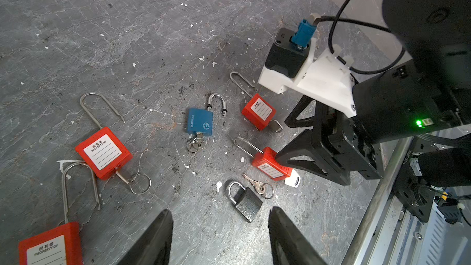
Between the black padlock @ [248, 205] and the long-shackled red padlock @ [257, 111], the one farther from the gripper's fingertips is the long-shackled red padlock.
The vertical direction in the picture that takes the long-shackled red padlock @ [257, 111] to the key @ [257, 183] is down.
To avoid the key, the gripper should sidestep left.
